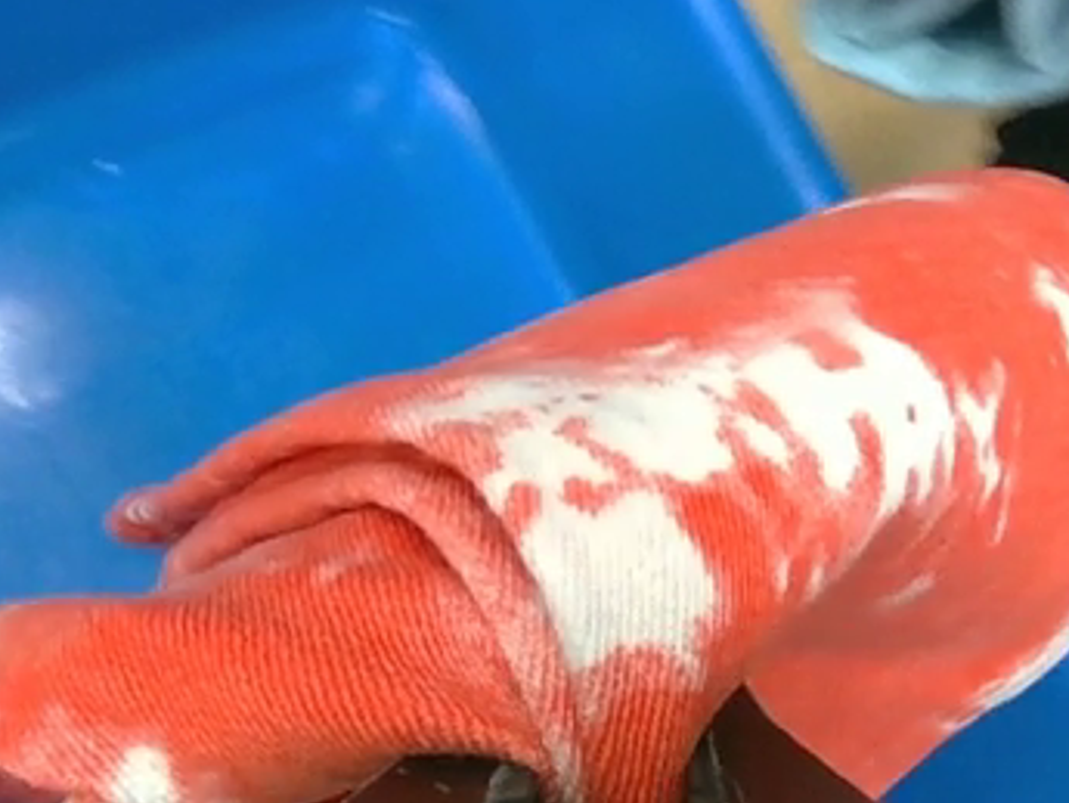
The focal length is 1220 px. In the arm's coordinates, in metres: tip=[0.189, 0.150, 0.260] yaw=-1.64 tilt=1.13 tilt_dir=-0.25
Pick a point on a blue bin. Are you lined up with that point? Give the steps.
Blue bin: at (88, 206)
Going straight down, the gripper lands at: (611, 652)
Gap right in the image ≈ -0.087 m
Gap up in the image ≈ 0.160 m
Image right, in the arm's axes = (cos(yaw), sin(yaw)) = (cos(-1.64), sin(-1.64)) = (-0.069, -0.998)
Image up, in the arm's axes = (-sin(yaw), cos(yaw)) = (0.998, -0.069)
Move = gap right × image right + gap up × image up = -0.087 × (-0.069, -0.998) + 0.160 × (0.998, -0.069) = (0.166, 0.076) m
Goal = tip + move = (0.189, 0.150) + (0.166, 0.076) = (0.355, 0.226) m
Length of the move = √(0.166² + 0.076²) = 0.183 m
Lined up (within 0.02 m)? 0.183 ≥ 0.02, so no
